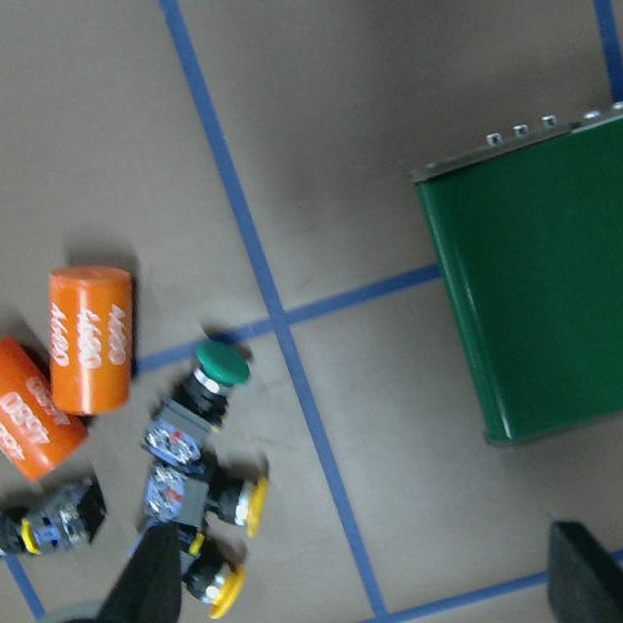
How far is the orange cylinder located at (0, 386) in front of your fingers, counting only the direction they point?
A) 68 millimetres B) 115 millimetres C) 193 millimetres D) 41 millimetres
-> C)
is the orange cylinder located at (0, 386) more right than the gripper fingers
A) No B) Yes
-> A)
